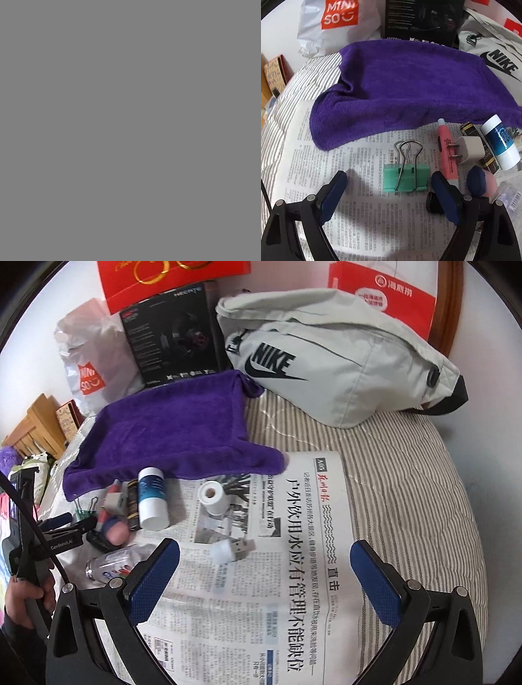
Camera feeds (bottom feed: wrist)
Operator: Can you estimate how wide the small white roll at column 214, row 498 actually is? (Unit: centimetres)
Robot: 2.7 centimetres.
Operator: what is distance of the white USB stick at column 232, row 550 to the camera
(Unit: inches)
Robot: 7.3 inches.
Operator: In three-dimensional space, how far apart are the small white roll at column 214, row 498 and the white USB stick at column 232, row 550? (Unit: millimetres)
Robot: 57 millimetres.
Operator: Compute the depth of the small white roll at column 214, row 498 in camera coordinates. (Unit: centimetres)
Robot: 20.4 centimetres.
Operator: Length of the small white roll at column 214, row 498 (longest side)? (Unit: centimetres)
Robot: 4.3 centimetres.
